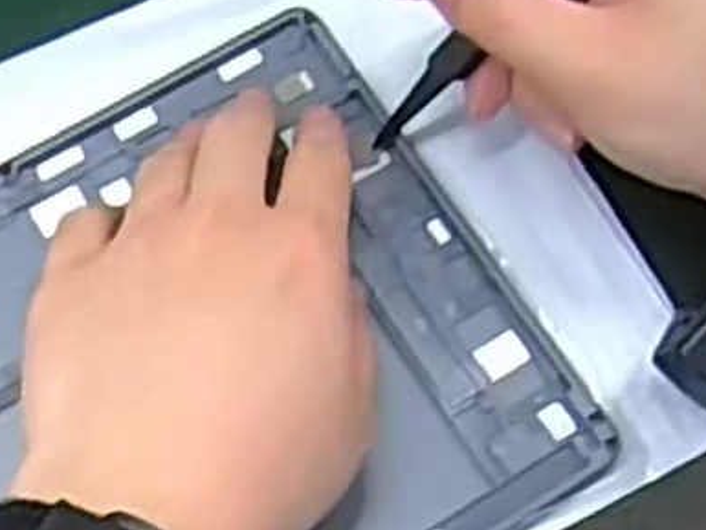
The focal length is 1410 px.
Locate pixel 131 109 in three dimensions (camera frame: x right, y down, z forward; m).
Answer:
(-0.067, -0.047, 0.426)

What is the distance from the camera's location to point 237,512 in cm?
29.6

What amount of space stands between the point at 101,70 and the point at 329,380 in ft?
0.478

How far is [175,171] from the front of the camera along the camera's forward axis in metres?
0.366

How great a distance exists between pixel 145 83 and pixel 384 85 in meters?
0.072

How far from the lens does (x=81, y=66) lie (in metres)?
0.423

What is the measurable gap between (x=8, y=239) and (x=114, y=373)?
11.8 cm

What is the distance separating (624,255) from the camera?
1.341 ft

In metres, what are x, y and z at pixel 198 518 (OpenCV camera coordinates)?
(-0.032, 0.052, 0.287)

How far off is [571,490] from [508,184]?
9.3 centimetres

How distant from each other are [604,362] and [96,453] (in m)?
0.170

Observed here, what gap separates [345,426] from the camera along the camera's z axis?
0.339m

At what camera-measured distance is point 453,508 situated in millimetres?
385

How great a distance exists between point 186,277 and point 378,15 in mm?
141

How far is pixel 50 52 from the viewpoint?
42.6 centimetres

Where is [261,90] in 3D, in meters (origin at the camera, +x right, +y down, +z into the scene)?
(-0.028, -0.052, 0.423)

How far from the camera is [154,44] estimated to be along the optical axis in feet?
1.413

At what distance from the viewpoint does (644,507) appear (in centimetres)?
115.8
